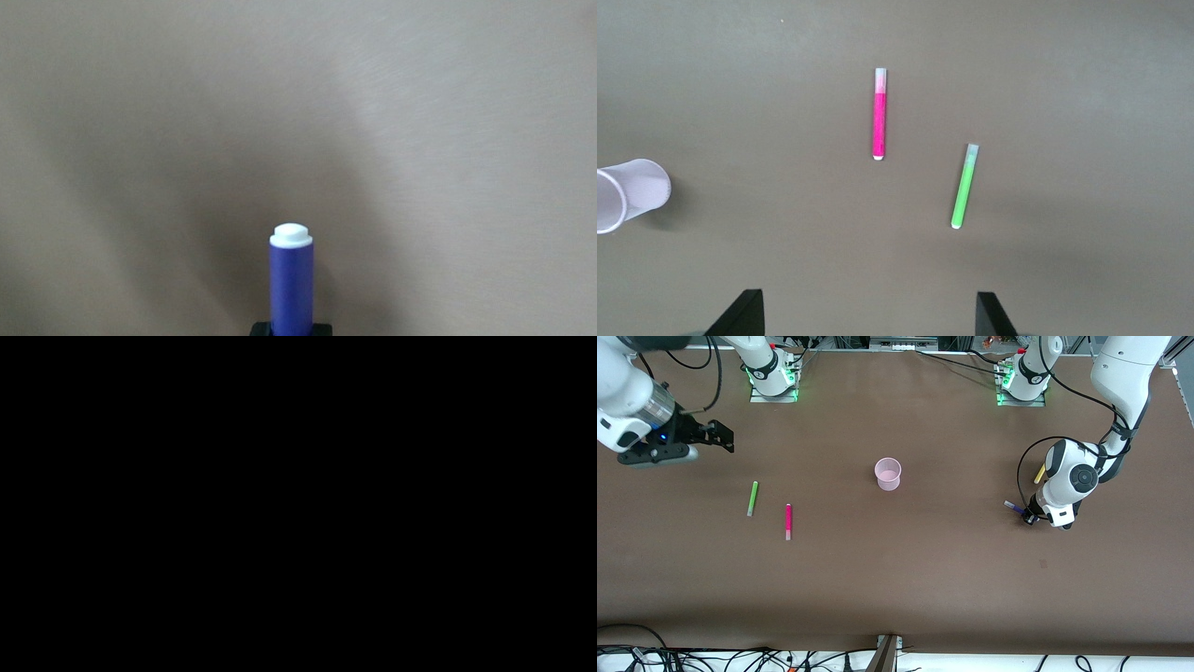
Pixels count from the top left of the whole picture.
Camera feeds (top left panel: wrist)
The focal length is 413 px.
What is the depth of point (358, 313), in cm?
16.9
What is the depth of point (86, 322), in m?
0.175
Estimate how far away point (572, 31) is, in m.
0.150
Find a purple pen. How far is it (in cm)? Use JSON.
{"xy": [290, 297], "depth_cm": 14.4}
